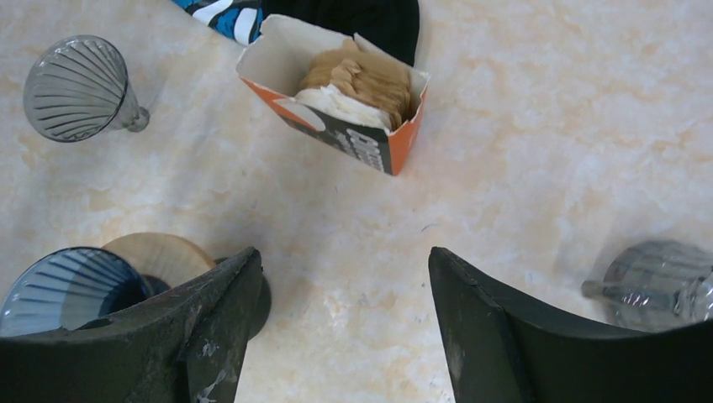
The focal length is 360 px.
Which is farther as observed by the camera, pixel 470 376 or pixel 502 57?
pixel 502 57

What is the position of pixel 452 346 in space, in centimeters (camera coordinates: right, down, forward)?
(3.1, 4.7, 11.9)

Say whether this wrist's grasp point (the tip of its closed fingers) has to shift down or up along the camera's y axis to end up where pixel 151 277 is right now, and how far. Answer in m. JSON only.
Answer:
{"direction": "down", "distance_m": 0.029}

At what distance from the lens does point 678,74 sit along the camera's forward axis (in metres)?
0.366

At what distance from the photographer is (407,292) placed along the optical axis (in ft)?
1.194

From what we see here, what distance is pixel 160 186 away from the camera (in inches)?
16.26

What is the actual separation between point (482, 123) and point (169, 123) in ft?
1.163

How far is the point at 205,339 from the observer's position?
9.2 cm

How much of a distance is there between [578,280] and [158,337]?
0.377 metres

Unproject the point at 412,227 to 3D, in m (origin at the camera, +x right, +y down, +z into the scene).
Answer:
(0.057, 0.024, 0.373)

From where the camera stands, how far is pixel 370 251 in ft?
1.228

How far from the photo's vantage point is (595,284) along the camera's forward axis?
326 mm

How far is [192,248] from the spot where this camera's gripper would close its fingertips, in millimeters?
145

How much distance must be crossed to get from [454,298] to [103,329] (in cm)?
9.3

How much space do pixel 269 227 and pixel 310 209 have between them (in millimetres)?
49

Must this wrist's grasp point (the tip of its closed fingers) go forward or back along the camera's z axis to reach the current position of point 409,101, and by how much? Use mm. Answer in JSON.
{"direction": "forward", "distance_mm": 127}

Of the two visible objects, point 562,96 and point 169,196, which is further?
point 169,196

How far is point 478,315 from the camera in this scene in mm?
94

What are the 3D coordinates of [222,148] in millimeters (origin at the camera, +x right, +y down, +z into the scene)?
(-152, -63, 411)

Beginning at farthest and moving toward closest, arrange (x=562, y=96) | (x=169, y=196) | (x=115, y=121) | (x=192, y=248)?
(x=169, y=196)
(x=562, y=96)
(x=115, y=121)
(x=192, y=248)

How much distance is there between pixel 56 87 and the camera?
369 millimetres

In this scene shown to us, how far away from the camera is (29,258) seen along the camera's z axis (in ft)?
1.372

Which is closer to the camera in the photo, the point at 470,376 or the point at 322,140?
the point at 470,376

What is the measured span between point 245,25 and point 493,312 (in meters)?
0.417

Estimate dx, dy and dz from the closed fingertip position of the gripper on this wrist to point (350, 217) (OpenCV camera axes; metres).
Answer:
(-0.003, -0.007, 0.233)

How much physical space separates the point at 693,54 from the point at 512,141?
20.3 centimetres

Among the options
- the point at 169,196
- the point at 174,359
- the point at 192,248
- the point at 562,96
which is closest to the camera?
the point at 174,359
